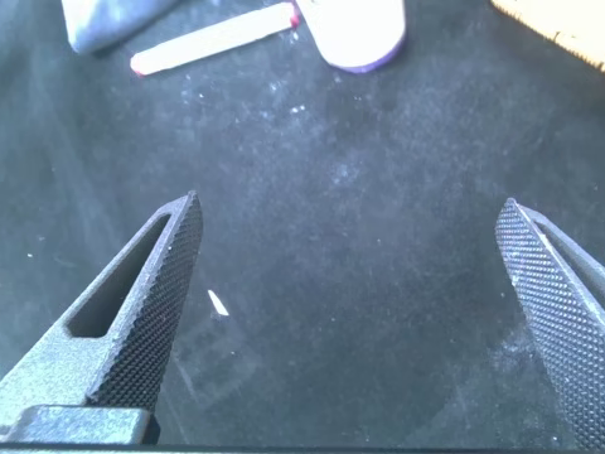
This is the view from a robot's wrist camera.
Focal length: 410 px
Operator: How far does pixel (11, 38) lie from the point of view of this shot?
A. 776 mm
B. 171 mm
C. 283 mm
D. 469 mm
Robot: D
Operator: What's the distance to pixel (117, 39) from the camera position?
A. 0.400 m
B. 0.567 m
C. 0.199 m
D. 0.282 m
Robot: A
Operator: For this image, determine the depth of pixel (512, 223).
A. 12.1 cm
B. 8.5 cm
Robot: A
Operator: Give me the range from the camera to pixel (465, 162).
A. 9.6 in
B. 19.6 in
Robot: A
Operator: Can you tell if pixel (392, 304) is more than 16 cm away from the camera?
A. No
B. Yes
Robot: B
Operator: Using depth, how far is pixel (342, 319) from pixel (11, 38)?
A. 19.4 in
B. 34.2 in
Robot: A
